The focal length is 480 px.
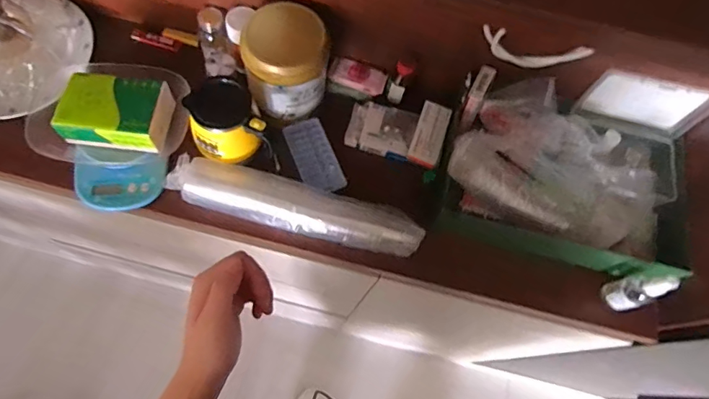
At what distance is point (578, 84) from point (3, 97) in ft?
2.844

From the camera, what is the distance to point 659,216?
772mm

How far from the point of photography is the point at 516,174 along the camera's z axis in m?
0.671

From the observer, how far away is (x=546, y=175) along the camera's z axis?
0.736 metres

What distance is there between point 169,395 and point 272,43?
18.08 inches

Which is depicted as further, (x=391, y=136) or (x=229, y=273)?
(x=391, y=136)

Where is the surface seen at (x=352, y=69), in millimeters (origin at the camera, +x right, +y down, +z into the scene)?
(-4, -221, 794)

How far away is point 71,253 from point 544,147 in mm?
1310

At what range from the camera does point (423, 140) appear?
2.435ft

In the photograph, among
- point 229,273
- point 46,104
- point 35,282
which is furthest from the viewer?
point 35,282

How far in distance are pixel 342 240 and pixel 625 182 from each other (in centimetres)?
42.0

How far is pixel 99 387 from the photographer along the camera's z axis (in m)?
1.468

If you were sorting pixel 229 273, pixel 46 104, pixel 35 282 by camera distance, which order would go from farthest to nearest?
pixel 35 282 → pixel 46 104 → pixel 229 273

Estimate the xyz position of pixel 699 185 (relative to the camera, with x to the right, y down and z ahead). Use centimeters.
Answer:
(50.0, -2.2, 72.5)

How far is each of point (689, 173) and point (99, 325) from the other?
152.6cm

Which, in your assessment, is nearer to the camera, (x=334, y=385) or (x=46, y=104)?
(x=46, y=104)

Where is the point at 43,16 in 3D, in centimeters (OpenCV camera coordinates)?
(-51.8, -30.6, 74.7)

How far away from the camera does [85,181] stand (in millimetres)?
690

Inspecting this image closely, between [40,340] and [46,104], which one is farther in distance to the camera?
[40,340]

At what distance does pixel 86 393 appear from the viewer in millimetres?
1455

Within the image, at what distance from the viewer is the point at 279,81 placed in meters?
0.662

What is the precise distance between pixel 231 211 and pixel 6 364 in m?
1.187

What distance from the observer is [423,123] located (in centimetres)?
75.4
